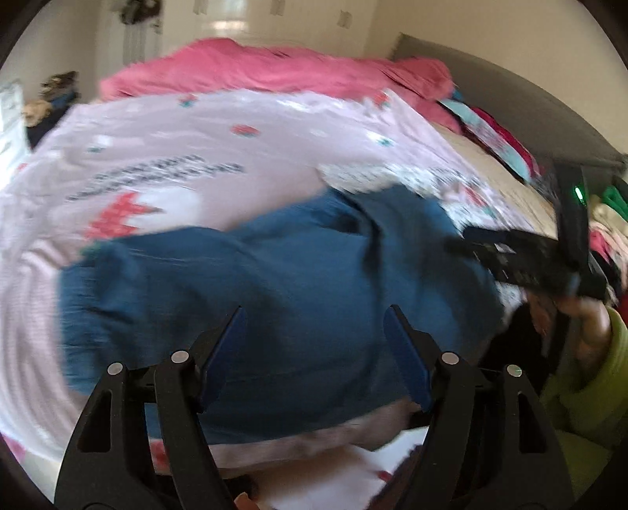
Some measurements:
Query: The pink printed bedspread located at (196, 141) and the blue pants located at (275, 298): which of them is farther from the lens?
Result: the pink printed bedspread
Query: How much farther from the viewer is the surface at (296, 74) than the surface at (243, 396)? A rough figure will do.
Result: 575 mm
Query: ok so the surface at (381, 193) and the surface at (306, 407), which one is further away from the camera in this shot
Result: the surface at (381, 193)
Query: Which is the closer of the two, the surface at (512, 298) or the surface at (364, 388)?
Result: the surface at (364, 388)
Query: What distance is the surface at (310, 295) from the camera at? A rough figure will do.
Result: 187 mm
Query: What distance is there between the surface at (306, 407) and the blue pants located at (275, 298)? A rough figure will do.
Result: 83 mm
